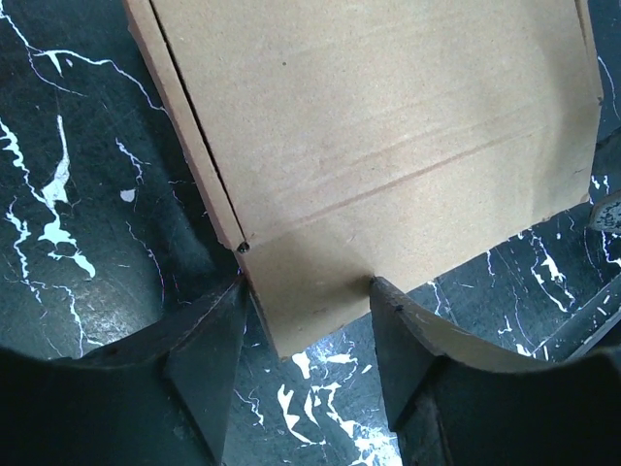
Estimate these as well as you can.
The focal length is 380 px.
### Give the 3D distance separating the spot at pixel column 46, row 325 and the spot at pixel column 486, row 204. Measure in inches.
Roughly 7.4 inches

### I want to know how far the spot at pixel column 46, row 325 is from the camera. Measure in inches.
Roughly 5.9 inches

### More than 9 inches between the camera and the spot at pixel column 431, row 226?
No

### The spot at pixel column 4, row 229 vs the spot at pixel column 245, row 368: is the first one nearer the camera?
Yes

